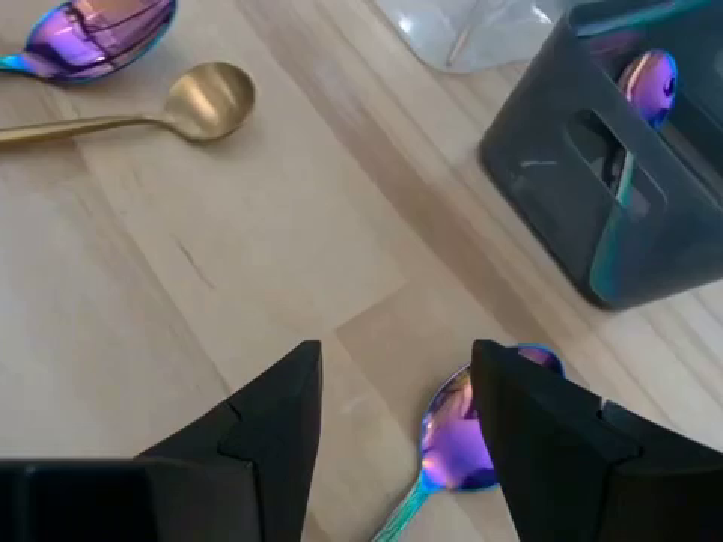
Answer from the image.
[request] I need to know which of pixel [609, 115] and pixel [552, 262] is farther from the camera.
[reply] pixel [552, 262]
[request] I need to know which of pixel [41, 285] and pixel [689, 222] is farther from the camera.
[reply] pixel [689, 222]
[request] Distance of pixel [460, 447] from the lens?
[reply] approx. 18.1 cm
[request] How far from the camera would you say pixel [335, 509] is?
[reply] approx. 16.4 cm
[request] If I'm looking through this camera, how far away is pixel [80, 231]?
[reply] approx. 17.8 cm
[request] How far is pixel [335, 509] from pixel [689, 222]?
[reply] approx. 17.4 cm
